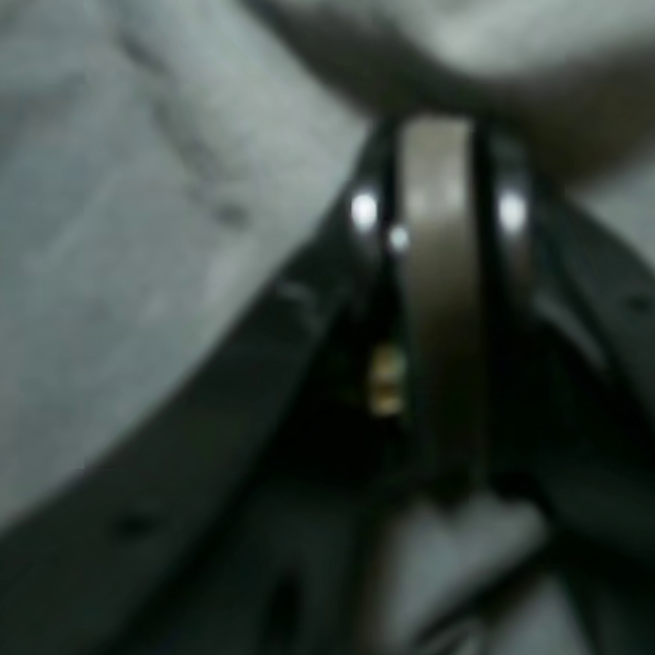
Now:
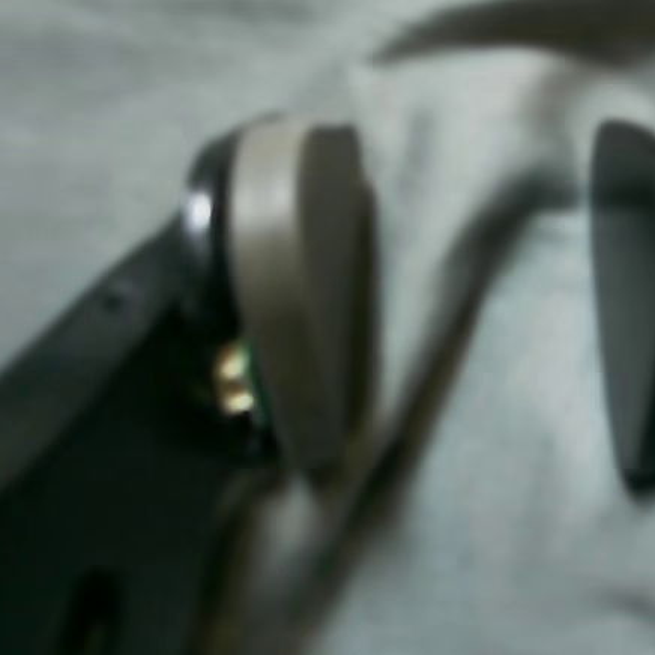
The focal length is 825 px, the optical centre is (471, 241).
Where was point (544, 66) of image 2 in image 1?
out of view
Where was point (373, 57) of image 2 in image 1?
out of view
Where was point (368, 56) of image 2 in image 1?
out of view
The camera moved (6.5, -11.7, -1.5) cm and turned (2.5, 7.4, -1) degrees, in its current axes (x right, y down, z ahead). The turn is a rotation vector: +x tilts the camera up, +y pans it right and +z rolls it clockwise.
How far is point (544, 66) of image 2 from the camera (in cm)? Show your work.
Match in image 1: out of view, so can't triangulate
Depth ≈ 12.2 cm
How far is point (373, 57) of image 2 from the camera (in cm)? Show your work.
Match in image 1: out of view, so can't triangulate
Depth ≈ 12.4 cm
